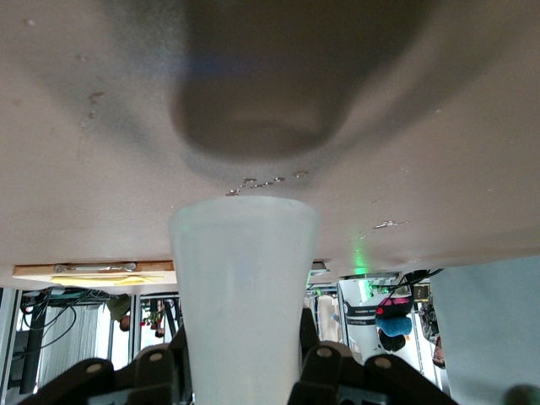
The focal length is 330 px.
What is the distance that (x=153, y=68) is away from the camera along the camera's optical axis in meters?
0.100

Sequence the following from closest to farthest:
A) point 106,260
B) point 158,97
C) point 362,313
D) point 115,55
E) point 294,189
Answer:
1. point 115,55
2. point 158,97
3. point 294,189
4. point 106,260
5. point 362,313

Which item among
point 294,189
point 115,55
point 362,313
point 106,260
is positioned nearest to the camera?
point 115,55

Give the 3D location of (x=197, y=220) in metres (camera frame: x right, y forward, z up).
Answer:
(-0.028, 0.123, -0.006)

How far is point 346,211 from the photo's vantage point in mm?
286

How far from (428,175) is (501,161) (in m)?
0.040

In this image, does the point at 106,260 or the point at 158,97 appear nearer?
the point at 158,97

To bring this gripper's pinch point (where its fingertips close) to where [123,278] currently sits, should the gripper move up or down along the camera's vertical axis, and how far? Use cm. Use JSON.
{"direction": "down", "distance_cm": 7.2}

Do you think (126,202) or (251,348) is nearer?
(251,348)

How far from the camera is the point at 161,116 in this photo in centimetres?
12.5

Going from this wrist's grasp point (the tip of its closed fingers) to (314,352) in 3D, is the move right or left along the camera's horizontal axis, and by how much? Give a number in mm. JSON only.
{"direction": "right", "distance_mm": 26}

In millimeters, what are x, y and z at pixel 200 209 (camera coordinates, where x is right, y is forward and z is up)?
(-27, 123, -2)

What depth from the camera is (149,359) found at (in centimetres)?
11.2

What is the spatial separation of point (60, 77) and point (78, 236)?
0.269m

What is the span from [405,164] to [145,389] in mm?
167

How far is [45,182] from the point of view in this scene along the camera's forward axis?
0.183m

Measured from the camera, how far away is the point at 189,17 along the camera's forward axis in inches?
3.23

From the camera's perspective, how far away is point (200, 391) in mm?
121

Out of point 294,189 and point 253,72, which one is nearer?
point 253,72

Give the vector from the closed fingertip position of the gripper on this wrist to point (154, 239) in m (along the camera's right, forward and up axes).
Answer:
(-0.120, 0.200, 0.020)

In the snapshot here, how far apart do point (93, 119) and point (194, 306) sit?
8.1 centimetres

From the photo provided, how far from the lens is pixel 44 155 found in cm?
15.1

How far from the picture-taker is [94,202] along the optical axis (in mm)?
223

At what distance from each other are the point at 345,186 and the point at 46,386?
0.592 feet

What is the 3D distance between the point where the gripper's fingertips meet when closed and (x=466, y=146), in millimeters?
142

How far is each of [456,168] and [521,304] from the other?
65.19 inches

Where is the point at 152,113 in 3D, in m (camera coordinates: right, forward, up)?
(-0.045, 0.123, 0.034)
